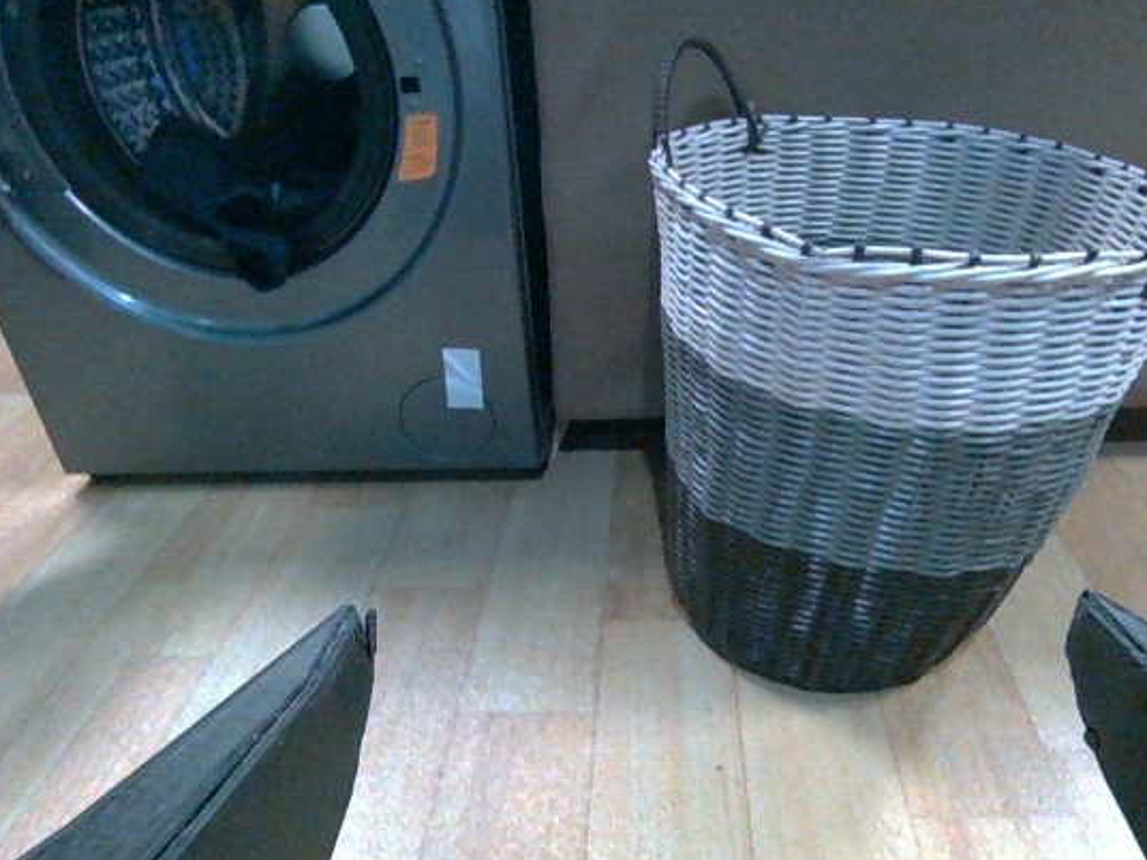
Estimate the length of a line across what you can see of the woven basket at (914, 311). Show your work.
Physical size ~ 53.0 cm
Edge pixels: (866, 688), (957, 124)
Size in the image = sqrt((957 - 866)**2 + (688 - 124)**2) = 571 px
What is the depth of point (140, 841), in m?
0.07
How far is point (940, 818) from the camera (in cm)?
65.9
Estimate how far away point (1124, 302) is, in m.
0.55
